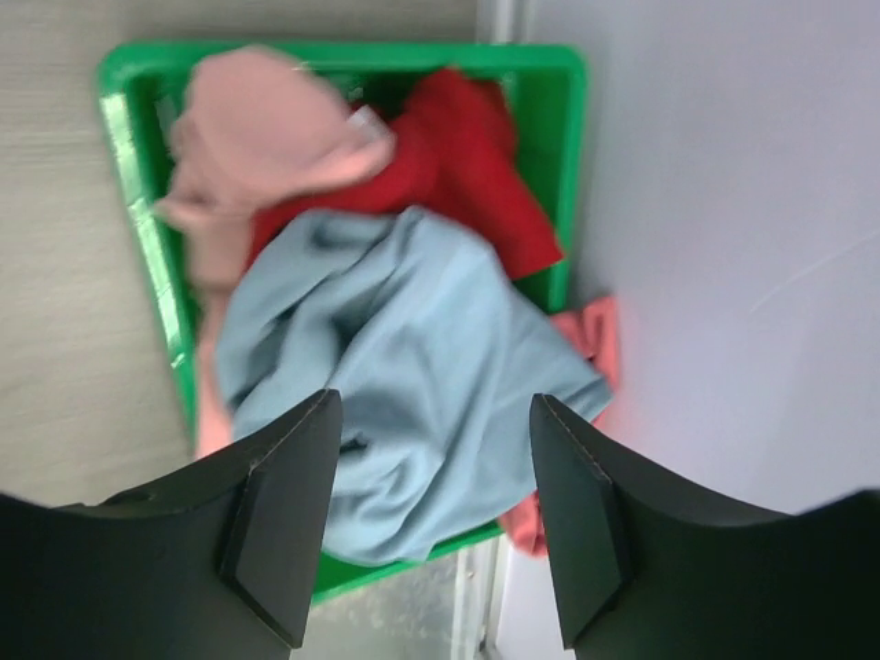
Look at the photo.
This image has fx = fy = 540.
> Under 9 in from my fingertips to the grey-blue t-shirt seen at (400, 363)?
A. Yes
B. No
A
